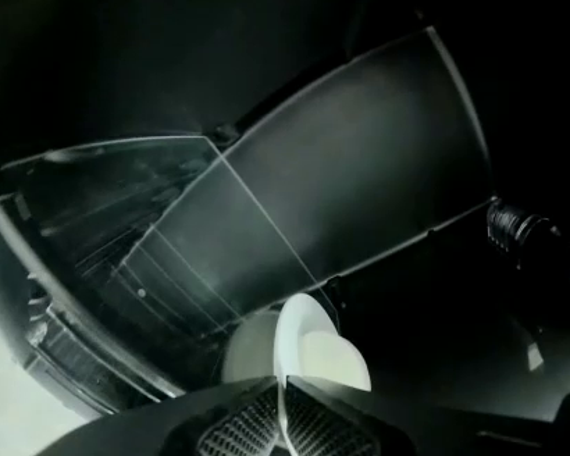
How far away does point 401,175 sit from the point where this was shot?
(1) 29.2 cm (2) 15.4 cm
1
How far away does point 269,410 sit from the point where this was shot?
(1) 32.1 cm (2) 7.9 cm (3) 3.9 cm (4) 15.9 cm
2
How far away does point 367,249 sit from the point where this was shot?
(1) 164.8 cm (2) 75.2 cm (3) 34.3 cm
3
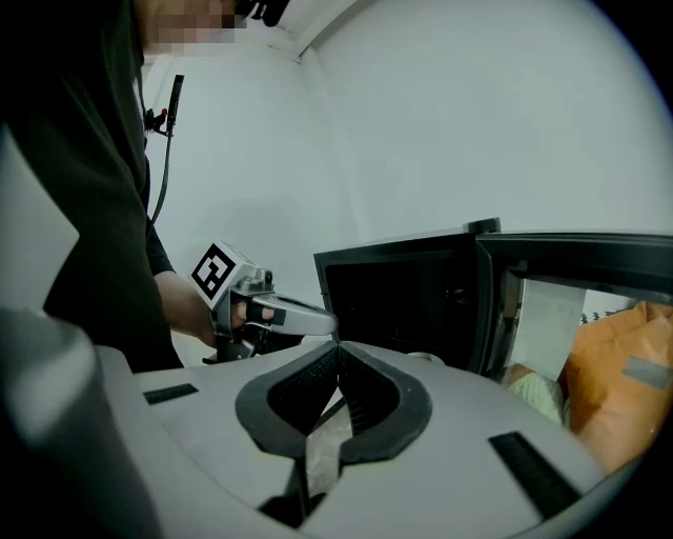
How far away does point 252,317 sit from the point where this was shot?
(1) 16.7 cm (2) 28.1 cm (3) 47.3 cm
1
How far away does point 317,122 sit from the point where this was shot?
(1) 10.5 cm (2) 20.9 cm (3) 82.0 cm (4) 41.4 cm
3
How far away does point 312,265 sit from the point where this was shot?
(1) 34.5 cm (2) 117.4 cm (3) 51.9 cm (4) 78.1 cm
4
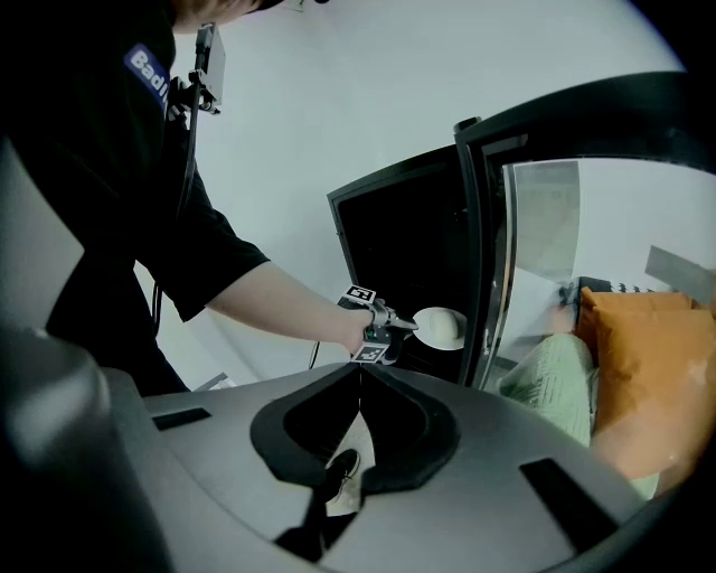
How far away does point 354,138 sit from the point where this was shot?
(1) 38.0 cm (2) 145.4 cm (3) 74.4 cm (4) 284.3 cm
3
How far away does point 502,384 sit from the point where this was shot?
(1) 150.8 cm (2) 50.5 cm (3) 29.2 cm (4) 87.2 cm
2
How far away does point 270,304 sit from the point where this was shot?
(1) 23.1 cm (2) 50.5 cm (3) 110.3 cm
1
